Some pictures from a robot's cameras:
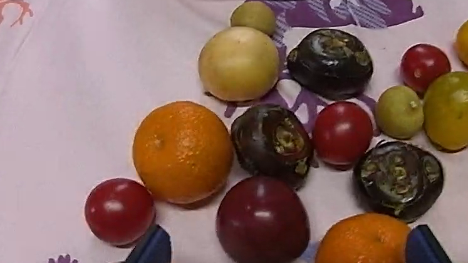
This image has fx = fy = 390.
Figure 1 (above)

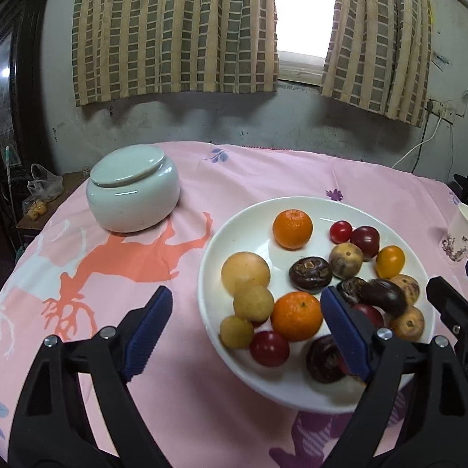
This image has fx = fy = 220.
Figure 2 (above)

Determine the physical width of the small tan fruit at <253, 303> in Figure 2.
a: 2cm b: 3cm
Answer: b: 3cm
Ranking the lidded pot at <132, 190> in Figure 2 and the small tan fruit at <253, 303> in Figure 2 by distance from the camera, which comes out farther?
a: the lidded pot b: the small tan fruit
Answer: a: the lidded pot
